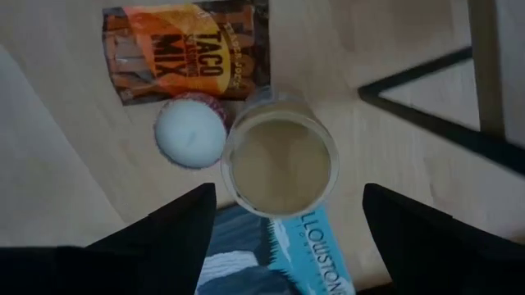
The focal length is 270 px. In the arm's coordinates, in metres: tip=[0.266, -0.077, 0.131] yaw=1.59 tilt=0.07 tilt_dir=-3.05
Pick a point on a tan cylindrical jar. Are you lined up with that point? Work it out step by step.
Tan cylindrical jar: at (281, 164)
Going straight down, the gripper lands at: (286, 170)
Gap right in the picture ≈ -0.002 m
Gap up in the picture ≈ 0.003 m
Picture right, in the arm's axes = (cos(yaw), sin(yaw)) = (cos(1.59), sin(1.59)) = (-0.019, 1.000)
Picture up, in the arm's axes = (-sin(yaw), cos(yaw)) = (-1.000, -0.019)
Move = gap right × picture right + gap up × picture up = -0.002 × (-0.019, 1.000) + 0.003 × (-1.000, -0.019) = (-0.003, -0.002) m
Goal = tip + move = (0.266, -0.077) + (-0.003, -0.002) = (0.263, -0.079) m
Length of the move = √((-0.003)² + (-0.002)²) = 0.004 m
Lined up (within 0.02 m)? 0.004 < 0.02, so yes
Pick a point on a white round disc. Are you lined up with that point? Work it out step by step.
White round disc: at (191, 130)
Going straight down, the gripper lands at: (286, 170)
Gap right in the picture ≈ -0.068 m
Gap up in the picture ≈ 0.002 m
Picture right, in the arm's axes = (cos(yaw), sin(yaw)) = (cos(1.59), sin(1.59)) = (-0.019, 1.000)
Picture up, in the arm's axes = (-sin(yaw), cos(yaw)) = (-1.000, -0.019)
Move = gap right × picture right + gap up × picture up = -0.068 × (-0.019, 1.000) + 0.002 × (-1.000, -0.019) = (-0.001, -0.068) m
Goal = tip + move = (0.266, -0.077) + (-0.001, -0.068) = (0.265, -0.145) m
Length of the move = √((-0.001)² + (-0.068)²) = 0.068 m
Lined up (within 0.02 m)? 0.068 ≥ 0.02, so no
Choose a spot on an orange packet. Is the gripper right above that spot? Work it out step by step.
Orange packet: at (184, 50)
Going straight down, the gripper lands at: (286, 170)
Gap right in the picture ≈ -0.074 m
Gap up in the picture ≈ 0.062 m
Picture right, in the arm's axes = (cos(yaw), sin(yaw)) = (cos(1.59), sin(1.59)) = (-0.019, 1.000)
Picture up, in the arm's axes = (-sin(yaw), cos(yaw)) = (-1.000, -0.019)
Move = gap right × picture right + gap up × picture up = -0.074 × (-0.019, 1.000) + 0.062 × (-1.000, -0.019) = (-0.061, -0.075) m
Goal = tip + move = (0.266, -0.077) + (-0.061, -0.075) = (0.205, -0.152) m
Length of the move = √((-0.061)² + (-0.075)²) = 0.097 m
Lined up (within 0.02 m)? 0.097 ≥ 0.02, so no
